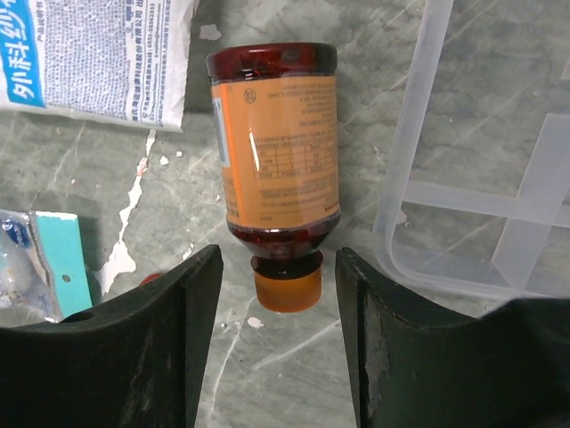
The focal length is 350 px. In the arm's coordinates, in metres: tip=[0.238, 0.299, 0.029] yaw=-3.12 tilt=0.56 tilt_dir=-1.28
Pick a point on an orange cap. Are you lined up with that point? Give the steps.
Orange cap: pixel (297, 294)
Going straight down, the gripper lands at: (284, 251)
Error right in the image ≈ 0.008 m
Error up in the image ≈ -0.011 m
Image right, in the arm's axes = (cos(yaw), sin(yaw)) = (cos(-3.12), sin(-3.12)) = (-1.000, -0.022)
Image up, in the arm's axes = (-sin(yaw), cos(yaw)) = (0.022, -1.000)
Move = error right × image right + error up × image up = 0.008 × (-1.000, -0.022) + (-0.011) × (0.022, -1.000) = (-0.008, 0.011) m
New position = tip + move = (0.238, 0.299) + (-0.008, 0.011) = (0.230, 0.310) m
Distance to move = √((-0.008)² + 0.011²) = 0.014 m
Lined up (within 0.02 m)? 0.014 < 0.02, so yes
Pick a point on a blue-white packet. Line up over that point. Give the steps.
Blue-white packet: pixel (42, 265)
Going straight down, the gripper lands at: (284, 251)
Error right in the image ≈ -0.133 m
Error up in the image ≈ -0.023 m
Image right, in the arm's axes = (cos(yaw), sin(yaw)) = (cos(-3.12), sin(-3.12)) = (-1.000, -0.022)
Image up, in the arm's axes = (-sin(yaw), cos(yaw)) = (0.022, -1.000)
Move = error right × image right + error up × image up = -0.133 × (-1.000, -0.022) + (-0.023) × (0.022, -1.000) = (0.132, 0.026) m
New position = tip + move = (0.238, 0.299) + (0.132, 0.026) = (0.370, 0.325) m
Distance to move = √(0.132² + 0.026²) = 0.135 m
Lined up before the move (within 0.02 m)? 0.135 ≥ 0.02, so no
